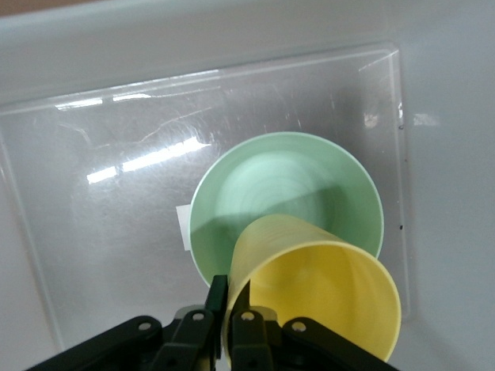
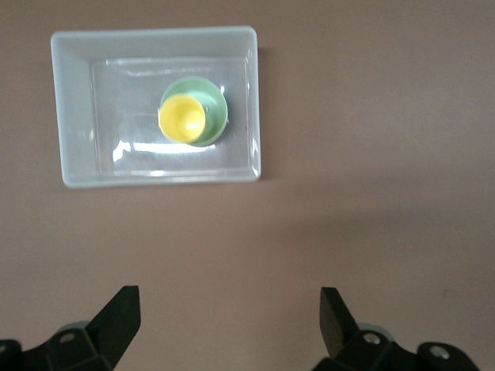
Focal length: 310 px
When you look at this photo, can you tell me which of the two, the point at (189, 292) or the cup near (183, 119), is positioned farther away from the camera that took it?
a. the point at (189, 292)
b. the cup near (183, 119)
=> a
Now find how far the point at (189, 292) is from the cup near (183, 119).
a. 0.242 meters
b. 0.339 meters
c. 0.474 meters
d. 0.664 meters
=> b
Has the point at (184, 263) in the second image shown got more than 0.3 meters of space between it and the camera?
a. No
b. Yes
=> b
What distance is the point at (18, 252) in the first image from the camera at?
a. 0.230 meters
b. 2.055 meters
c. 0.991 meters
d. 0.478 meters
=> a
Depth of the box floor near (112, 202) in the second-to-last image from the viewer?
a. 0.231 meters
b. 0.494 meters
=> a
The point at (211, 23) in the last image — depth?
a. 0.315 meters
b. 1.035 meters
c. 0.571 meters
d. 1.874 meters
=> c
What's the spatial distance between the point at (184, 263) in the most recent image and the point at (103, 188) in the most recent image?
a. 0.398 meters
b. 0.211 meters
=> b
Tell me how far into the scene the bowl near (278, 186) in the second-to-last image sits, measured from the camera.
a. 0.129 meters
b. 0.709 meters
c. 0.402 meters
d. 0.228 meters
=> d
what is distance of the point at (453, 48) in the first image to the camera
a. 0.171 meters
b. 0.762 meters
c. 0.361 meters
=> a
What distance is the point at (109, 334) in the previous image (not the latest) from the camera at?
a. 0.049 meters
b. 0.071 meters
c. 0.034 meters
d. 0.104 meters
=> d
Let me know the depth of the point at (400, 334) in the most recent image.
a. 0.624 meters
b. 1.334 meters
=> a
